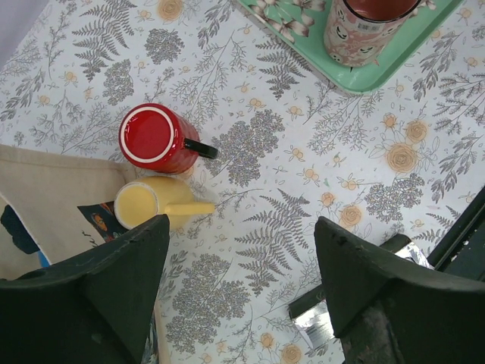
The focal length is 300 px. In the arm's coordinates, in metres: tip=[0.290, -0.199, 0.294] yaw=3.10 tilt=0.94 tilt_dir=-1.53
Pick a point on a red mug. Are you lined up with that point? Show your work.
Red mug: pixel (159, 140)
Where the gripper would land if it went straight down: (264, 211)
Gap right in the image ≈ -0.124 m
Gap up in the image ≈ 0.087 m
Image right, in the arm's axes = (cos(yaw), sin(yaw)) = (cos(3.10), sin(3.10)) = (-0.999, 0.042)
Image up, in the arm's axes = (-sin(yaw), cos(yaw)) = (-0.042, -0.999)
Move = gap right · image right + gap up · image up = -0.124 · (-0.999, 0.042) + 0.087 · (-0.042, -0.999) = (0.120, -0.092) m
New position = tip + move = (0.290, -0.199) + (0.120, -0.092) = (0.410, -0.291) m
Length of the move = √(0.120² + (-0.092)²) = 0.151 m
Lined up (within 0.02 m)? 0.151 ≥ 0.02, so no
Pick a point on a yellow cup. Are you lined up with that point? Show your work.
Yellow cup: pixel (147, 197)
Where the gripper would land if it went straight down: (264, 211)
Gap right in the image ≈ -0.131 m
Gap up in the image ≈ 0.018 m
Image right, in the arm's axes = (cos(yaw), sin(yaw)) = (cos(3.10), sin(3.10)) = (-0.999, 0.042)
Image up, in the arm's axes = (-sin(yaw), cos(yaw)) = (-0.042, -0.999)
Move = gap right · image right + gap up · image up = -0.131 · (-0.999, 0.042) + 0.018 · (-0.042, -0.999) = (0.130, -0.023) m
New position = tip + move = (0.290, -0.199) + (0.130, -0.023) = (0.420, -0.222) m
Length of the move = √(0.130² + (-0.023)²) = 0.132 m
Lined up (within 0.02 m)? 0.132 ≥ 0.02, so no
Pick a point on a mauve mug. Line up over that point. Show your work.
Mauve mug: pixel (361, 28)
Where the gripper would land if it went straight down: (264, 211)
Gap right in the image ≈ 0.109 m
Gap up in the image ≈ 0.201 m
Image right, in the arm's axes = (cos(yaw), sin(yaw)) = (cos(3.10), sin(3.10)) = (-0.999, 0.042)
Image up, in the arm's axes = (-sin(yaw), cos(yaw)) = (-0.042, -0.999)
Move = gap right · image right + gap up · image up = 0.109 · (-0.999, 0.042) + 0.201 · (-0.042, -0.999) = (-0.117, -0.196) m
New position = tip + move = (0.290, -0.199) + (-0.117, -0.196) = (0.173, -0.395) m
Length of the move = √((-0.117)² + (-0.196)²) = 0.228 m
Lined up before moving (within 0.02 m)? 0.228 ≥ 0.02, so no
